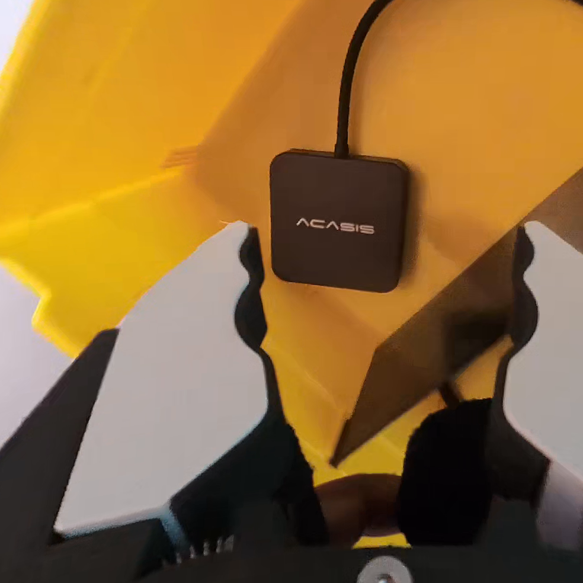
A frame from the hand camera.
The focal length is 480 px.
From where the picture was taken, the surface at (267, 368) is about 83 millimeters away.
From where the picture was taken, the surface at (301, 88) is about 204 millimeters away.
From where the picture was taken, the surface at (77, 457) is about 76 millimeters away.
From where the picture was taken, the surface at (278, 421) is about 77 millimeters away.
From where the picture was taken, the surface at (259, 87) is about 211 millimeters away.
From where the picture was taken, the surface at (548, 485) is about 62 millimeters away.
Seen from the camera, the surface at (237, 484) lies at a depth of 72 millimeters.
